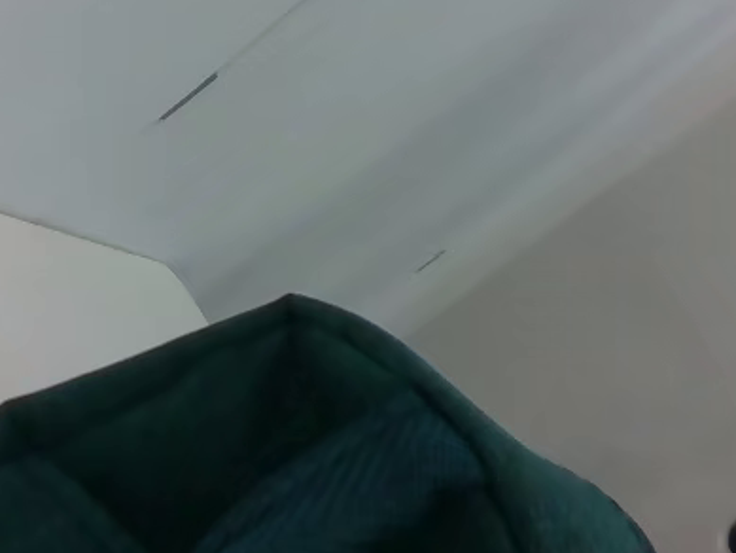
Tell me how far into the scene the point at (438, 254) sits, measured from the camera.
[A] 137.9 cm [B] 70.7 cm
A
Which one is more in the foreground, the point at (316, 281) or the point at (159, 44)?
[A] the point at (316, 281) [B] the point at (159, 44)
B
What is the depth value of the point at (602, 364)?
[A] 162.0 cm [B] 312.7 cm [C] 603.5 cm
A
